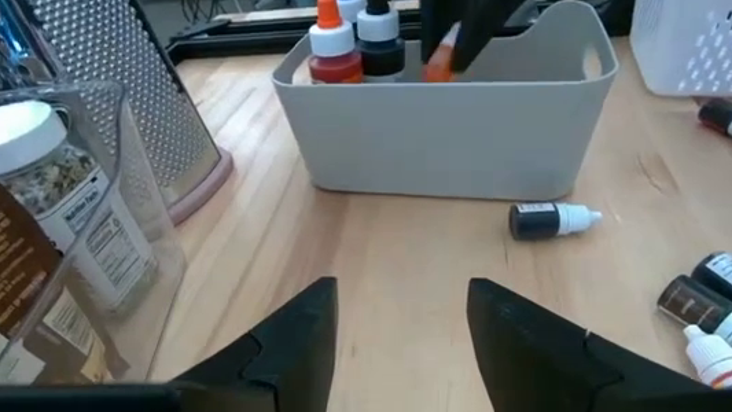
What distance separates the small dark bottle seen at (551, 220) from the camera?
Answer: ~24 cm.
What distance separates pixel (352, 297) from the camera?
Answer: ~23 cm.
What distance separates pixel (698, 247) from the camera?
Answer: ~23 cm.
What distance separates pixel (311, 236) from the camera?
Answer: ~27 cm.
